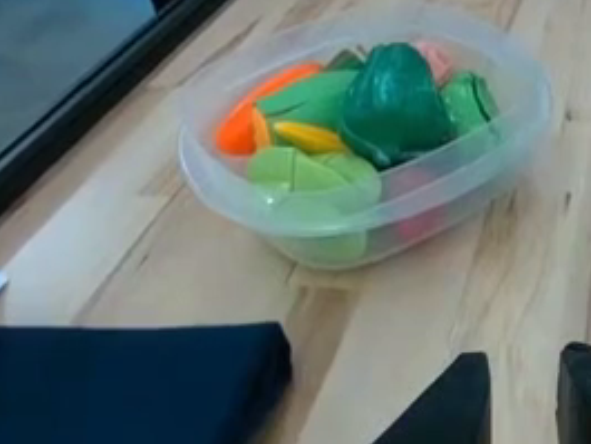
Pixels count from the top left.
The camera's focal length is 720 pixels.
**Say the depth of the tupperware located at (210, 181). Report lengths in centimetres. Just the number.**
33.9

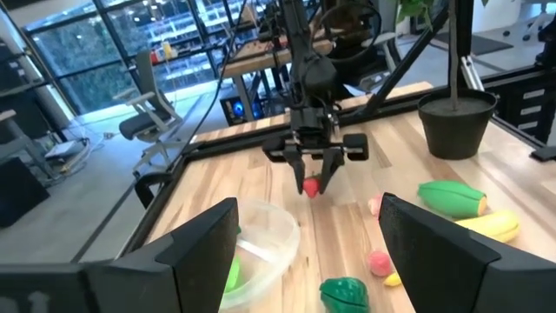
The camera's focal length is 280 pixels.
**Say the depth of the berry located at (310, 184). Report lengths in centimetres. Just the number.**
47.5

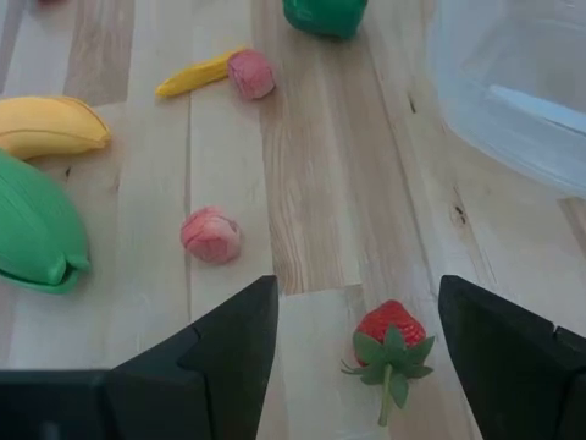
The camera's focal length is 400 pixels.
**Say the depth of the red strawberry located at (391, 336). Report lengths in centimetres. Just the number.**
16.0

